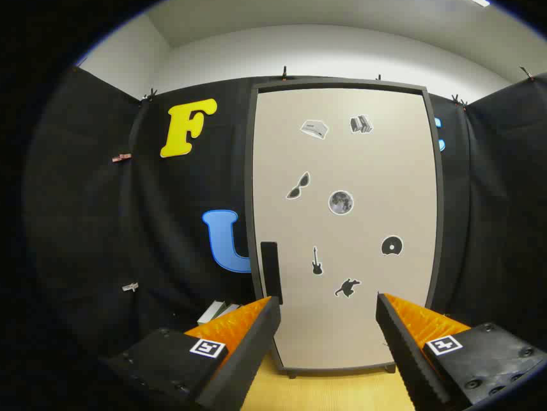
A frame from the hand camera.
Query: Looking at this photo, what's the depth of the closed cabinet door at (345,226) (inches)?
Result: It's roughly 14.4 inches from the lens.
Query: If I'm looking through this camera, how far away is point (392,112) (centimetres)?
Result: The camera is 33.5 centimetres from point (392,112).
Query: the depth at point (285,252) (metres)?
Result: It's roughly 0.396 metres from the lens.
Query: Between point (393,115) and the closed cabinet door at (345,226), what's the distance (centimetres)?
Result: It comes to 27.9 centimetres.
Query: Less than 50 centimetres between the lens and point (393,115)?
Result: yes
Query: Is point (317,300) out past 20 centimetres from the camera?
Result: yes
